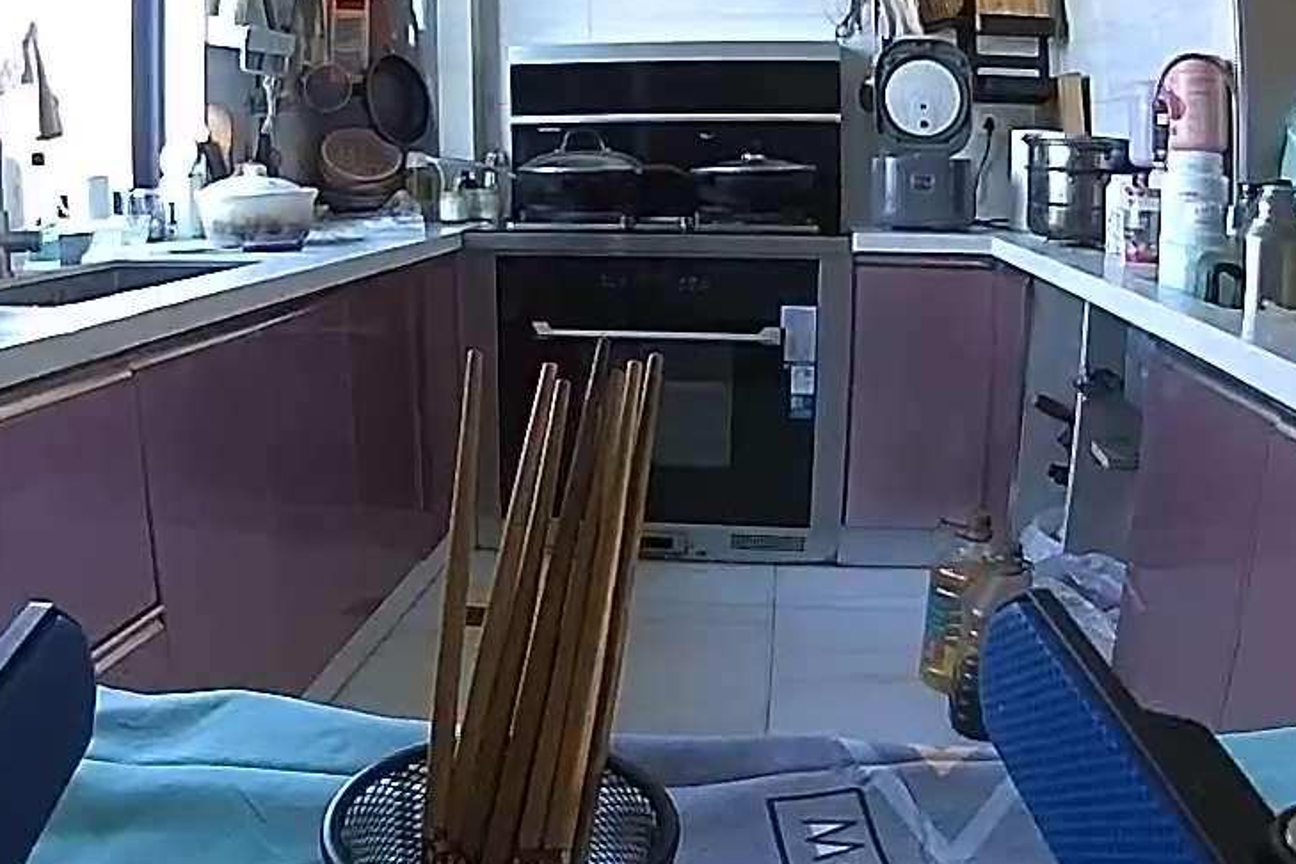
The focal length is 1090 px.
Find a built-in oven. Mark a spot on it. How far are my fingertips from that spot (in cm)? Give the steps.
Where the fingertips would meet: pixel (539, 610), depth: about 12.9 cm
Built-in oven: pixel (745, 326), depth: about 254.2 cm
Forward = object depth - fingertip depth = 254.2 - 12.9 = 241.3 cm
Right of the fingertips: about 50.5 cm
Down from the fingertips: about 0.1 cm
Distance = sqrt(forward^2 + right^2 + down^2) = sqrt(241.3^2 + 50.5^2 + 0.1^2) = 246.5 cm
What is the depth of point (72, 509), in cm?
113.3
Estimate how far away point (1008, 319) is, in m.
2.33
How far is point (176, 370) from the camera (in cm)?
139.0
